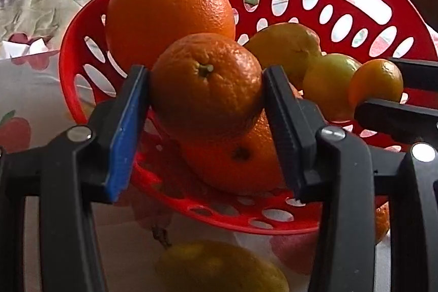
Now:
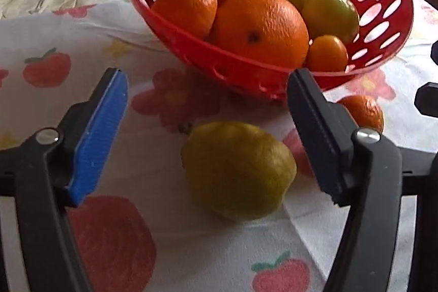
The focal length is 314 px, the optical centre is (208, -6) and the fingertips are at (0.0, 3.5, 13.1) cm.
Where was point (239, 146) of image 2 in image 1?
[224, 283]
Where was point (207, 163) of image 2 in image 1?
out of view
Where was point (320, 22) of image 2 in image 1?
[325, 96]
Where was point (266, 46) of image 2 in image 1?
[259, 164]
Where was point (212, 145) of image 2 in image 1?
[192, 277]
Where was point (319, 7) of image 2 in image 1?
[325, 79]
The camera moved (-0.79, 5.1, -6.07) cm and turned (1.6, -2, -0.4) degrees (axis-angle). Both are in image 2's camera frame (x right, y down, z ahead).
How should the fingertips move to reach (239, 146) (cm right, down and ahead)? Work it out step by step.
In image 1: (224, 283)
Lens distortion: too large to triangulate
Depth ~ 15.1 cm
Right of the camera ~ 1.6 cm
Down from the camera ~ 8.0 cm
From the fingertips = (right, down, depth) - fingertips = (1.6, 8.0, 15.1) - (0.0, 3.5, 13.1) = (1.6, 4.5, 2.0) cm
Is that point where the fingertips would close? no
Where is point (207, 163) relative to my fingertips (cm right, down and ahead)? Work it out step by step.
In image 1: out of view, so can't triangulate
Depth ~ 15.0 cm
Right of the camera ~ 0.0 cm
Down from the camera ~ 9.0 cm
From the fingertips = (right, down, depth) - fingertips = (0.0, 9.0, 15.0) - (0.0, 3.5, 13.1) = (0.0, 5.5, 1.9) cm
Is that point where the fingertips would close? no
